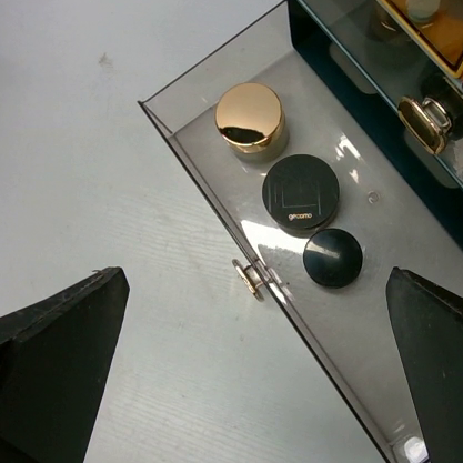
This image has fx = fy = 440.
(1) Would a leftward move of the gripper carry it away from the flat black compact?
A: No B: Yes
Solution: B: Yes
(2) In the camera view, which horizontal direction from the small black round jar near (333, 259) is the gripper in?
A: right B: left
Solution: B: left
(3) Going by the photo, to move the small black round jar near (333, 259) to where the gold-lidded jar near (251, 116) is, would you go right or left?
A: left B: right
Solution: A: left
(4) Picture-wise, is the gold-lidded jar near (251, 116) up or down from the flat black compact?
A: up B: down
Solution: A: up
